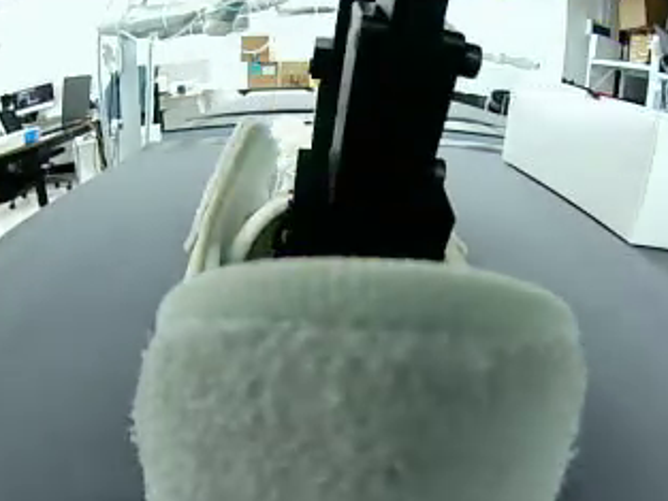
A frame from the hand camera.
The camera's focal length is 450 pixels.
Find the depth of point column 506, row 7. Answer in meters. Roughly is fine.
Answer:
3.9
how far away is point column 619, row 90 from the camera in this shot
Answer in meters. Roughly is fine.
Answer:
4.0
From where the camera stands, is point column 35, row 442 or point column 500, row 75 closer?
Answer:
point column 35, row 442
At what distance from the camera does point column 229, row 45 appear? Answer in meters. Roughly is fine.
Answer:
3.9
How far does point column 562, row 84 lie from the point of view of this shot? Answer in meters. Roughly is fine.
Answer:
3.3
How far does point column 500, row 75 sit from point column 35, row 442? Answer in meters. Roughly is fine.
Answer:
4.3
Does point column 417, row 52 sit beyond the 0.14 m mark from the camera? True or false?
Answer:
false
